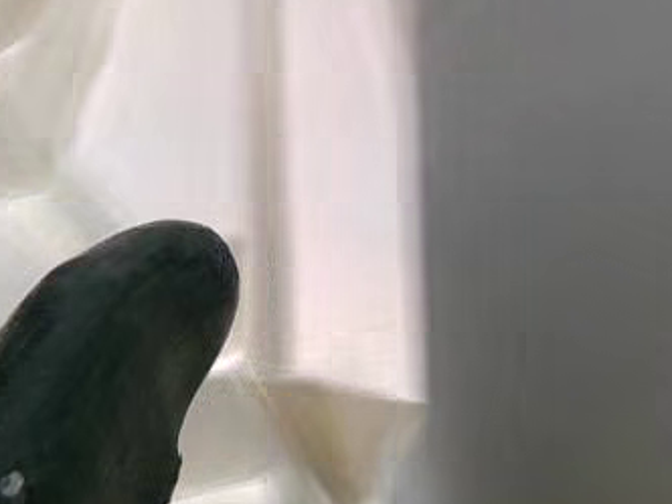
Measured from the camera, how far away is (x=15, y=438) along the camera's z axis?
62 mm

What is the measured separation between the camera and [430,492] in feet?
0.228

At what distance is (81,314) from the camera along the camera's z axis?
2.82 inches

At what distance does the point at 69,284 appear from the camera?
7.7 centimetres

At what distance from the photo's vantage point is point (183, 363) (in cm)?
8.2

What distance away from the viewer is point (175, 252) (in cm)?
8.7

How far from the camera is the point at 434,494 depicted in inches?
2.72

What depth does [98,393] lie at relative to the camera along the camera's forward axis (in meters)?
0.068

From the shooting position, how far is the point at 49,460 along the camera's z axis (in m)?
0.063
